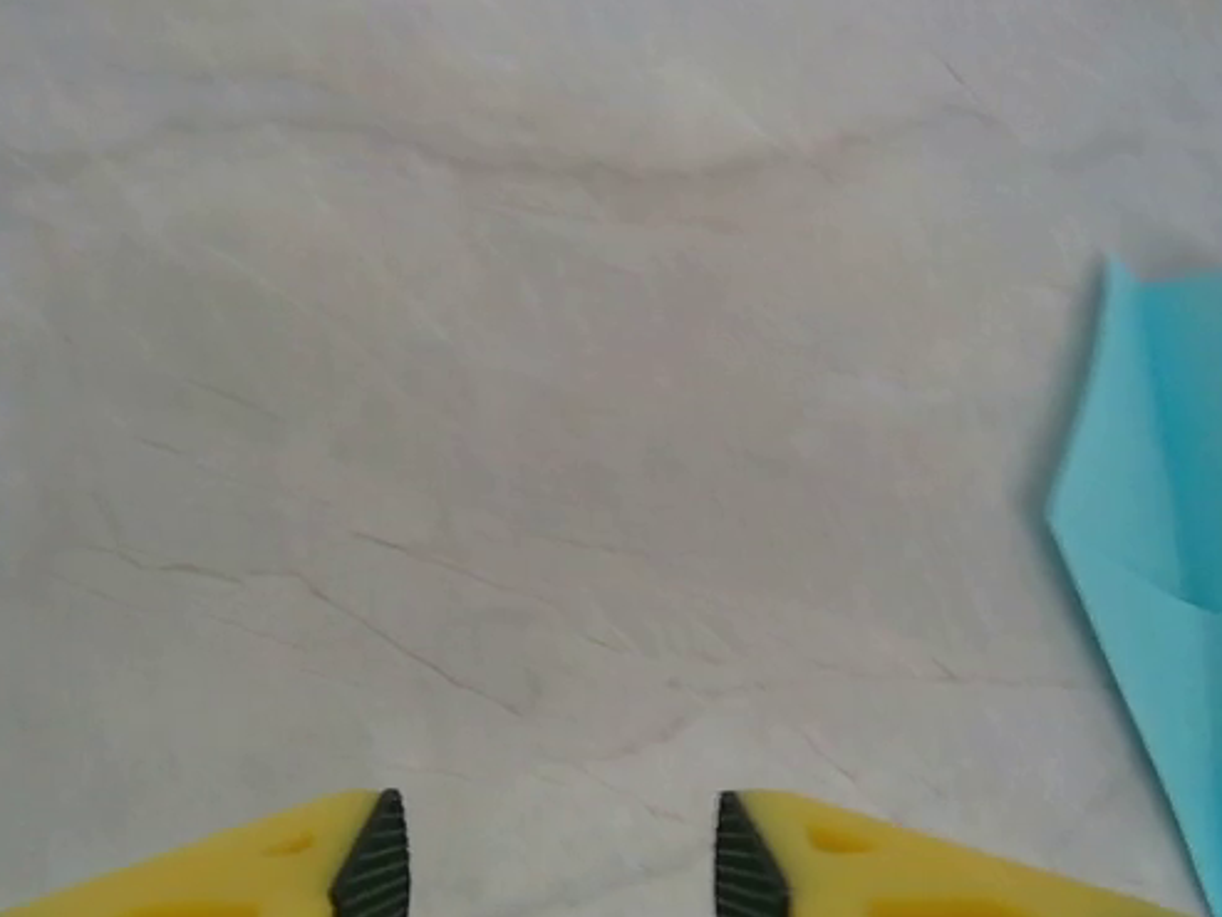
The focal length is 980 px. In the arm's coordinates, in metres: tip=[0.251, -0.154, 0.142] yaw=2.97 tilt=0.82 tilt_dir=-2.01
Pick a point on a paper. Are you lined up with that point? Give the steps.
Paper: at (1200, 506)
Going straight down, the gripper lands at: (392, 825)
Error right in the picture ≈ 0.228 m
Error up in the picture ≈ 0.085 m
Picture right, in the arm's axes = (cos(yaw), sin(yaw)) = (cos(2.97), sin(2.97)) = (-0.985, 0.171)
Picture up, in the arm's axes = (-sin(yaw), cos(yaw)) = (-0.171, -0.985)
Move = error right * picture right + error up * picture up = 0.228 * (-0.985, 0.171) + 0.085 * (-0.171, -0.985) = (-0.239, -0.045) m
New position = tip + move = (0.251, -0.154) + (-0.239, -0.045) = (0.012, -0.199) m
Distance to move = sqrt((-0.239)^2 + (-0.045)^2) = 0.243 m
Lined up (within 0.02 m)? 0.243 >= 0.02, so no
